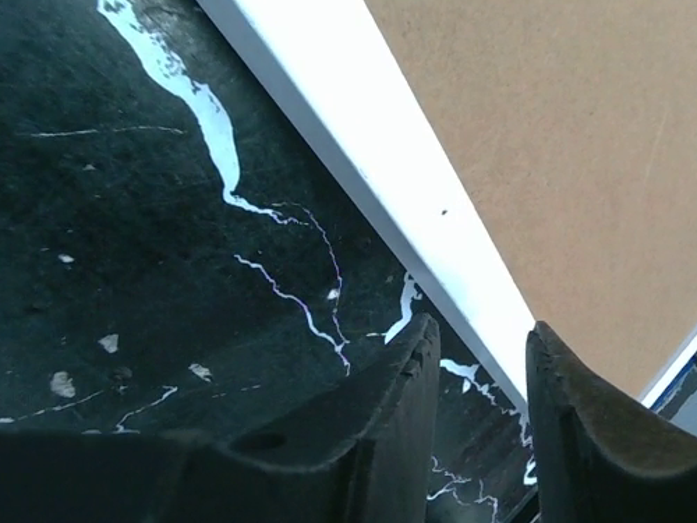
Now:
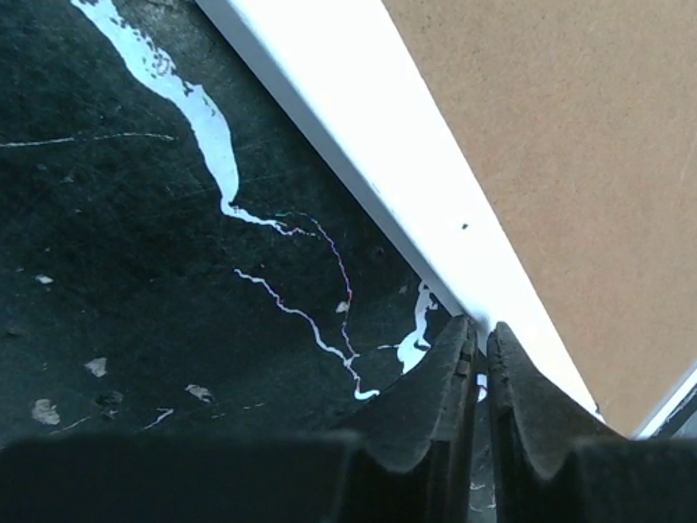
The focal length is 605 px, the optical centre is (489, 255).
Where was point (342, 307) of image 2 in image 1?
[333, 294]
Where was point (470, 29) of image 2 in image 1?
[446, 35]
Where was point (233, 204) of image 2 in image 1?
[234, 193]
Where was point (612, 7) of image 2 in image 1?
[574, 17]
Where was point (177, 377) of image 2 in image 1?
[182, 356]
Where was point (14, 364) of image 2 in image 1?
[36, 337]
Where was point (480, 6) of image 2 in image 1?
[454, 14]
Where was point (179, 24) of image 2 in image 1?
[189, 30]
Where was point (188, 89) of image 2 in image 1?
[196, 88]
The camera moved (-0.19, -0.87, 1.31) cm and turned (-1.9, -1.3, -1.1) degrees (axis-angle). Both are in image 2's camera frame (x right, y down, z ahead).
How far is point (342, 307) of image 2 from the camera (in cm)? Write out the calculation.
Same point in image 1: (333, 294)
Lens distortion: small
With the camera's turn undone = (333, 294) rotated by (1.9, 1.3, 1.1) degrees = (347, 271)
Disparity in y = 271 - 307 = -36 px
Pixels from centre = 271 - 255 = 16 px
Depth = (focal length * move down - pixels from centre * move ahead) / disparity = (605 * (-0.87) - 16 * 1.31) / (-36) = (-526.35 - 20.96) / (-36) = -547.31 / (-36) = 15.2 cm
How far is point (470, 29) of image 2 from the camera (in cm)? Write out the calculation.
Same point in image 1: (446, 35)
Lens distortion: small
With the camera's turn undone = (446, 35) rotated by (1.9, 1.3, 1.1) degrees = (464, 12)
Disparity in y = 12 - 29 = -17 px
Pixels from centre = 12 - 255 = -243 px
Depth = (focal length * move down - pixels from centre * move ahead) / disparity = (605 * (-0.87) - (-243) * 1.31) / (-17) = (-526.35 - (-318.33)) / (-17) = -208.02 / (-17) = 12.2 cm
